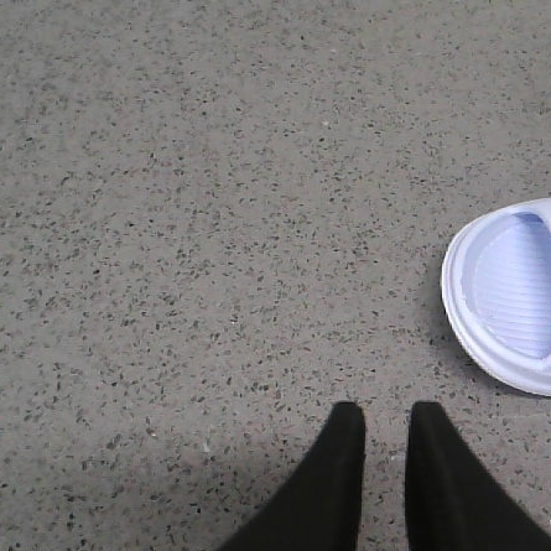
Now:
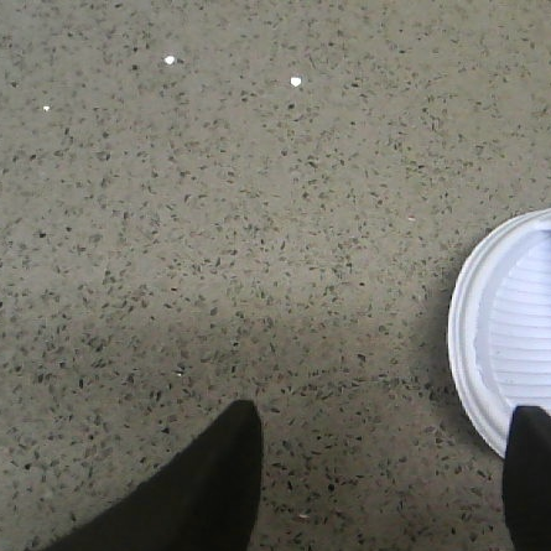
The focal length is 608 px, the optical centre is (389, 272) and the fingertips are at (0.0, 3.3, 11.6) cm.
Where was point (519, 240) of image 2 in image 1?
[496, 219]
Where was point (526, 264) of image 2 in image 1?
[504, 239]
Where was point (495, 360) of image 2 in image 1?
[479, 300]
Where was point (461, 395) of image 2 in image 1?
[451, 321]
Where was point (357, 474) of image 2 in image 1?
[371, 396]
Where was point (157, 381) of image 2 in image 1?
[216, 327]
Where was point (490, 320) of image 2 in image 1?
[474, 273]
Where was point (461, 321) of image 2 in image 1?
[451, 271]
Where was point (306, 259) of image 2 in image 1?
[332, 243]
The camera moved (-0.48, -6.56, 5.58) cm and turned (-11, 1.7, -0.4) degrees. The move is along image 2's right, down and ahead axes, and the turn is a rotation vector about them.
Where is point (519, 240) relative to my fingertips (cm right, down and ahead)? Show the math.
Same point in image 1: (496, 219)
Lens distortion: small
Without the rotation = (496, 219) rotated by (11, -1.7, 0.4) degrees = (482, 99)
Disparity in y = 99 − 240 = -141 px
Pixels from centre = 99 − 272 = -173 px
Depth = (focal length × move down − pixels from centre × move ahead) / disparity = (608 × (-6.56) − (-173) × 5.58) / (-141) = (-3988.48 − (-965.34)) / (-141) = -3023.14 / (-141) = 21.4 cm
Right of the camera = (x − centre x) × depth / focal length = (519 − 389) × 21.4 / 608 = 4.6 cm
Down from the camera = (y − centre y) × depth / focal length = (240 − 272) × 21.4 / 608 = -1.1 cm
From the fingertips = (right, down, depth) − fingertips = (4.6, -1.1, 21.4) − (0.0, 3.3, 11.6) = (4.6, -4.4, 9.8) cm
Between the fingers? no
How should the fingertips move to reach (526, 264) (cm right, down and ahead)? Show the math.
Same point in image 1: (504, 239)
Lens distortion: small
Without the rotation = (504, 239) rotated by (11, -1.7, 0.4) degrees = (489, 120)
Disparity in y = 120 − 264 = -144 px
Pixels from centre = 120 − 272 = -152 px
Depth = (focal length × move down − pixels from centre × move ahead) / disparity = (608 × (-6.56) − (-152) × 5.58) / (-144) = (-3988.48 − (-848.16)) / (-144) = -3140.32 / (-144) = 21.8 cm
Right of the camera = (x − centre x) × depth / focal length = (526 − 389) × 21.8 / 608 = 4.9 cm
Down from the camera = (y − centre y) × depth / focal length = (264 − 272) × 21.8 / 608 = -0.3 cm
From the fingertips = (right, down, depth) − fingertips = (4.9, -0.3, 21.8) − (0.0, 3.3, 11.6) = (4.9, -3.6, 10.2) cm
Between the fingers? no
